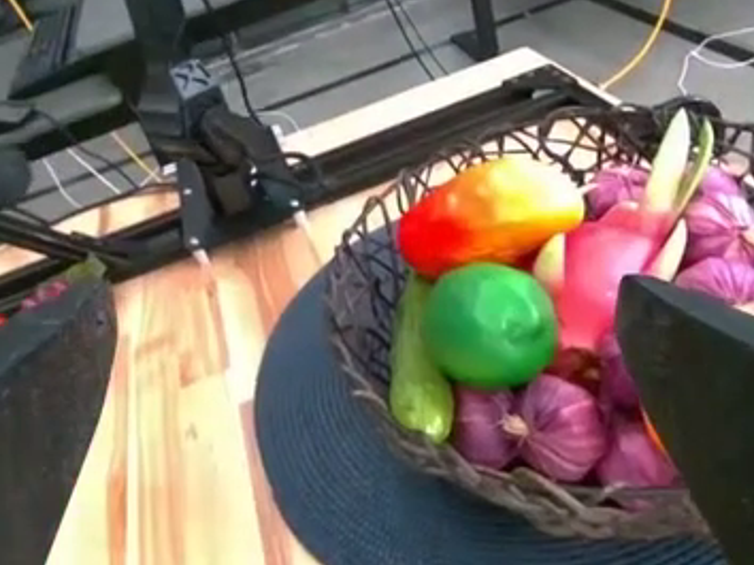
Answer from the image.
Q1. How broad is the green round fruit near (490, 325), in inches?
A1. 2.7 in

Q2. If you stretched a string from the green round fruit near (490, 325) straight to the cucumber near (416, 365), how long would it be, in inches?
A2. 2.3 in

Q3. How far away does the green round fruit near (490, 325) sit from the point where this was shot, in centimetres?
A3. 34.2 cm

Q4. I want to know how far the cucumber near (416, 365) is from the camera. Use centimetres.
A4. 38.2 cm

